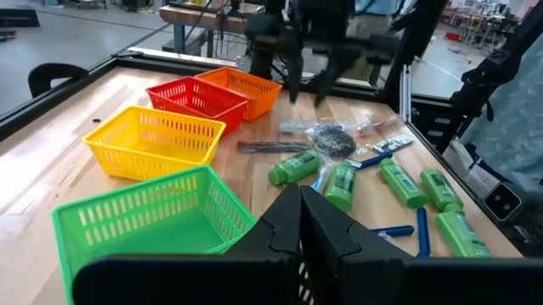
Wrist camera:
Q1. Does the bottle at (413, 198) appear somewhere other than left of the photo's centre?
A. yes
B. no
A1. A

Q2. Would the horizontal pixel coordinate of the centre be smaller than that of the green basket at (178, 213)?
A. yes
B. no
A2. B

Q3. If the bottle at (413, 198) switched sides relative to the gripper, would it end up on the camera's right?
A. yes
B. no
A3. B

